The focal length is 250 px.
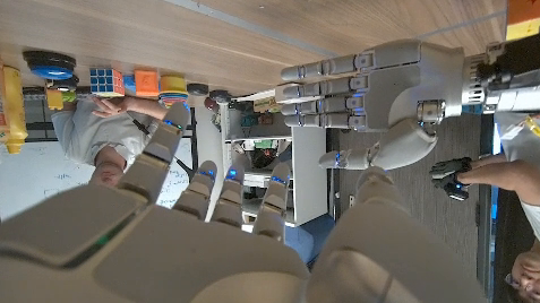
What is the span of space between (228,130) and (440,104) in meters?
2.159

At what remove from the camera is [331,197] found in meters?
2.073

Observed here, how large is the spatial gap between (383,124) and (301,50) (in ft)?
0.819

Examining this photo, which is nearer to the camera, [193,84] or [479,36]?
[479,36]

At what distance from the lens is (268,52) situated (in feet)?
1.547

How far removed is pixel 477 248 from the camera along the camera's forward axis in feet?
5.044

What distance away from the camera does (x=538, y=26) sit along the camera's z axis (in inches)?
9.81

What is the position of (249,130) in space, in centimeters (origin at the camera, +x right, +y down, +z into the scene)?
(-19.4, -18.2, 243.3)

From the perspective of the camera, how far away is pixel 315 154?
1.906m

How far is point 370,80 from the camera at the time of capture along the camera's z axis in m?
0.272

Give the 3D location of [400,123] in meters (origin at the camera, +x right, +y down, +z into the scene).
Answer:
(0.136, -0.026, 0.259)

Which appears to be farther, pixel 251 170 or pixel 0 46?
pixel 251 170

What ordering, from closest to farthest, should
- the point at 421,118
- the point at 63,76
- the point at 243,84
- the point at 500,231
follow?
the point at 421,118 → the point at 63,76 → the point at 243,84 → the point at 500,231

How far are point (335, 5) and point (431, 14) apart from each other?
0.464 feet

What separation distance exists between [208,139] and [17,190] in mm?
1292

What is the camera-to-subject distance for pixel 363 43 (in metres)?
0.446

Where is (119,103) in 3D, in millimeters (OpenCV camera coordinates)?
(-580, -169, 993)

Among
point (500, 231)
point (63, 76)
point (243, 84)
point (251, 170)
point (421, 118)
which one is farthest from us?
point (251, 170)

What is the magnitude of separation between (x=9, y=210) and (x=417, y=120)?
198.1 centimetres

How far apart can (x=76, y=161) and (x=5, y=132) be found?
2.749ft

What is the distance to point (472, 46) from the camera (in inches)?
19.14

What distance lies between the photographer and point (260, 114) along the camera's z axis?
233.1cm
